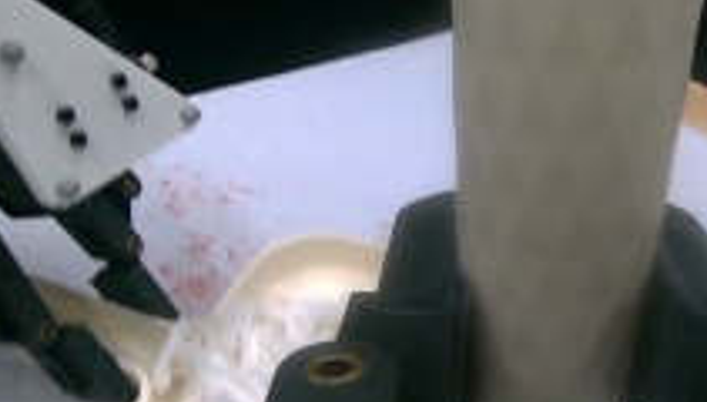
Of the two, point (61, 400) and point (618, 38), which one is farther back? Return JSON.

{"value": "point (61, 400)"}

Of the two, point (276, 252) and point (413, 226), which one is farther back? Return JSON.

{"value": "point (276, 252)"}

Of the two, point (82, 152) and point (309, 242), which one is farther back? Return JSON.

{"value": "point (309, 242)"}

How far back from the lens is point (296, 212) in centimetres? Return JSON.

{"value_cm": 38.7}

